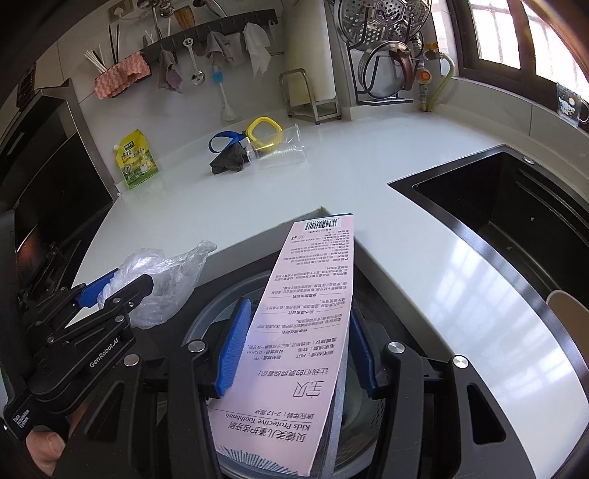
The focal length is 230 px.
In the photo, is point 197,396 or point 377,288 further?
point 377,288

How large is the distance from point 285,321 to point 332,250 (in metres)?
0.061

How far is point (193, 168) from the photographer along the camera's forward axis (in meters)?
0.510

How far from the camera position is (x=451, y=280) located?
0.155 metres

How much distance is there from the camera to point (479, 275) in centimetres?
14.9

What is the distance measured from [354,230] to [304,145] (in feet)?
0.957

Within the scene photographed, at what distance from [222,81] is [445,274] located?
0.769 meters

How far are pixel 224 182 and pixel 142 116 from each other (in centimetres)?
49.5

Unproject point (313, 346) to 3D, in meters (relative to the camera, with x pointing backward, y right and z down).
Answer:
(-0.091, 0.008, 0.041)

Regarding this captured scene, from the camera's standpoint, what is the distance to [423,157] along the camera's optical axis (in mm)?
313

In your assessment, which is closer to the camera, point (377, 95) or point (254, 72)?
point (377, 95)

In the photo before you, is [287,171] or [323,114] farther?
[323,114]

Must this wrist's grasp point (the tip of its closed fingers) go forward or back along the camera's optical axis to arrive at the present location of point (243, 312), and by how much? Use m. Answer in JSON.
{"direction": "back", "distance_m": 0.025}

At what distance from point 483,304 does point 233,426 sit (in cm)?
18.6

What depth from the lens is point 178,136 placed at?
1.987 ft

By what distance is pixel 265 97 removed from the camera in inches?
24.85

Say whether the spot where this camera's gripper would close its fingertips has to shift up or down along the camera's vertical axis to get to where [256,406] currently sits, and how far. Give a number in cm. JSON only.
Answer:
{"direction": "down", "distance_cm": 2.0}

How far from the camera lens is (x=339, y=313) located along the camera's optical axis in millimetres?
104

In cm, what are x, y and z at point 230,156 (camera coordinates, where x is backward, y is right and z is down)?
(-40.2, -12.6, -18.4)

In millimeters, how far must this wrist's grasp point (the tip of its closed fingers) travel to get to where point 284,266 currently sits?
35

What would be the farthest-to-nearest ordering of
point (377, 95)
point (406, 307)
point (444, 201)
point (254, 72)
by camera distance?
point (254, 72)
point (377, 95)
point (444, 201)
point (406, 307)

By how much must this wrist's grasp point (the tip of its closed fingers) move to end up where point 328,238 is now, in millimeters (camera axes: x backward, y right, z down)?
(-33, 22, -45)

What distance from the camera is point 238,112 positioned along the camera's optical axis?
0.636 m

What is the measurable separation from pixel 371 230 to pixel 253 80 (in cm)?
68.2

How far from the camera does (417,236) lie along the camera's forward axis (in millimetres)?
197

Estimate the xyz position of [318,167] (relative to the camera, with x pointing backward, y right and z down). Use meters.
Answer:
(-0.342, 0.036, -0.133)

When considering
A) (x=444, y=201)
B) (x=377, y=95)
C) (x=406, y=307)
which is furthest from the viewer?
(x=377, y=95)
